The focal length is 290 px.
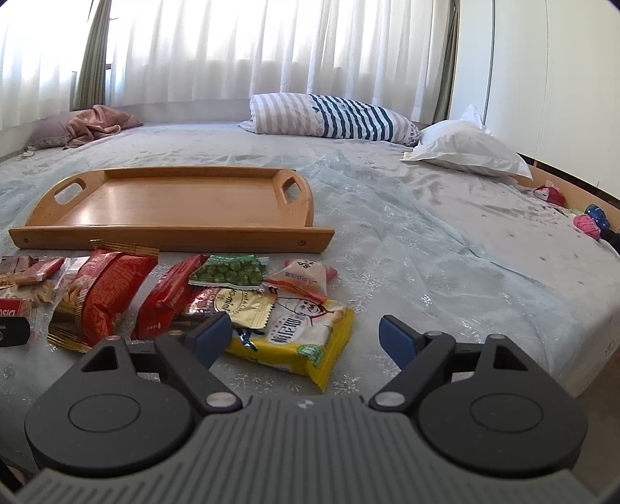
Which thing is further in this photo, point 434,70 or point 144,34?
point 434,70

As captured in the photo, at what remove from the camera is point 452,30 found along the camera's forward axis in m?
1.381

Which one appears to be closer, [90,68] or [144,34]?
[90,68]

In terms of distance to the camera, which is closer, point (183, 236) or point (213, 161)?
point (183, 236)

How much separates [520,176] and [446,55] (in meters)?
1.278

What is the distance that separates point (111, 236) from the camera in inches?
8.94

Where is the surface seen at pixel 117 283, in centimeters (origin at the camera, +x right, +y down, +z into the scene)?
(-11.8, 2.2, 15.0)

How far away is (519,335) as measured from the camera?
0.178 meters

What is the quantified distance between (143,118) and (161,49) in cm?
45.5

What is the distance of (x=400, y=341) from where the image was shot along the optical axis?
10.8 centimetres

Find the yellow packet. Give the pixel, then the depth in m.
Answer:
(298, 337), 0.154 m

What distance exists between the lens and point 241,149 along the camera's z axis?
77.6 centimetres

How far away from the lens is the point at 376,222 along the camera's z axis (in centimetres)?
36.2

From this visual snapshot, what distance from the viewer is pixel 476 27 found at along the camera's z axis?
1106mm

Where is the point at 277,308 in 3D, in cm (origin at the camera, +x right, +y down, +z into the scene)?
(-1.9, 3.8, 17.8)

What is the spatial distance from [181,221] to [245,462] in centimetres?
30.0

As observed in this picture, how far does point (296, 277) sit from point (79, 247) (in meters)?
0.223

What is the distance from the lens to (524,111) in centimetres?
95.3
